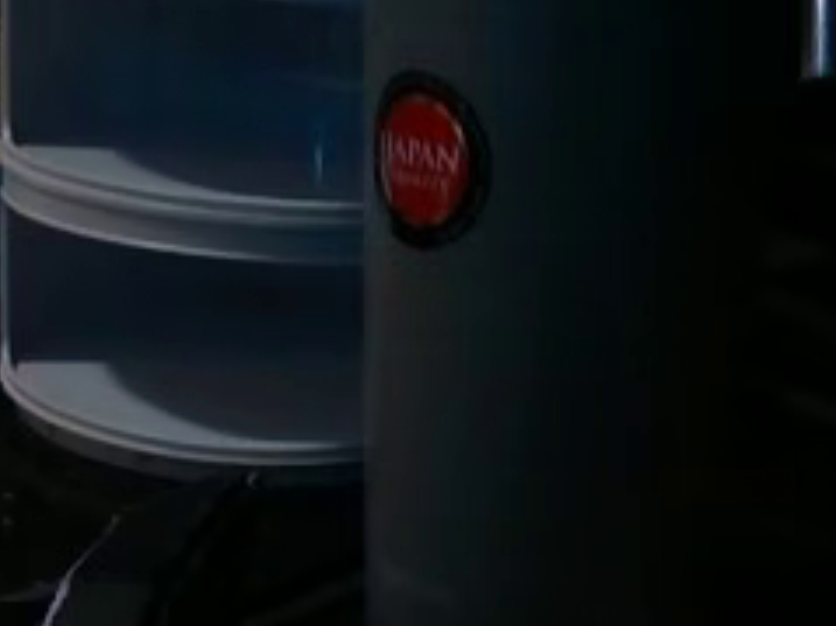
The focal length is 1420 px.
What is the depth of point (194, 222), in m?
0.516
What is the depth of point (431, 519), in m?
0.407
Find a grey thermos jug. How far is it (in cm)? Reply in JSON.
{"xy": [592, 26], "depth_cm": 36.0}
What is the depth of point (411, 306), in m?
0.402
